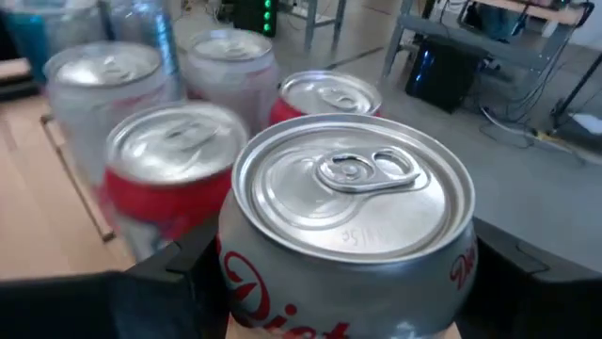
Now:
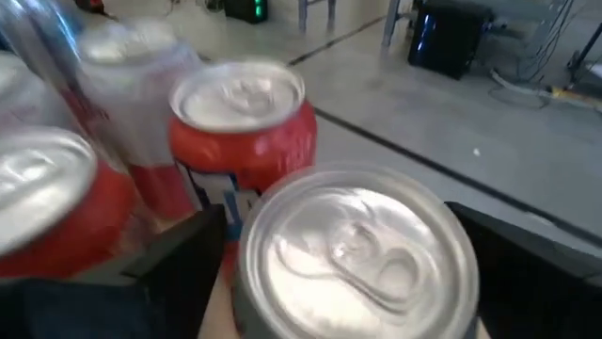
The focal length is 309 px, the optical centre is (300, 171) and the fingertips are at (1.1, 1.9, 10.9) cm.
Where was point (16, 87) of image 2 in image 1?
[157, 68]
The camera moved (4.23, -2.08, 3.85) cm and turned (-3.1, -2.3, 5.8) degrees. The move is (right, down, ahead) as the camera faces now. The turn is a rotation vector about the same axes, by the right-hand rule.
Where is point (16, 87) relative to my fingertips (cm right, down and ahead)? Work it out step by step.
Same point in image 1: (157, 68)
Lens distortion: small
Without the rotation = (157, 68) rotated by (3.1, 2.3, -5.8) degrees = (159, 66)
Disparity in x = 159 - 16 = 143 px
Pixels from centre = 159 - 300 = -141 px
Depth = (focal length * move right - pixels from centre * move ahead) / disparity = (309 * 4.23 - (-141) * 3.85) / 143 = (1307.07 - (-542.85)) / 143 = 1849.92 / 143 = 12.9 cm
Right of the camera ~ -12.0 cm
Down from the camera ~ -3.6 cm
From the fingertips = (right, down, depth) - fingertips = (-12.0, -3.6, 12.9) - (1.1, 1.9, 10.9) = (-13.1, -5.5, 2.0) cm
Between the fingers? no
